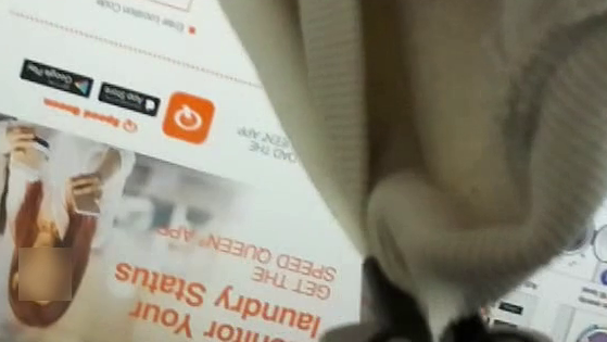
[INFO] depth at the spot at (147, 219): 0.357 m
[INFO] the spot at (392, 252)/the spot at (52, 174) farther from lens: the spot at (52, 174)
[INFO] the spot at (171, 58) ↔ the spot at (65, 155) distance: 0.065 m
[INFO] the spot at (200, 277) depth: 0.360 m
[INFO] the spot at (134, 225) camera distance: 0.357 m
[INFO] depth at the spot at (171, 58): 0.355 m
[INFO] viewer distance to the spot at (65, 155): 0.354 m
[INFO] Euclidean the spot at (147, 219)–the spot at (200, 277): 0.036 m
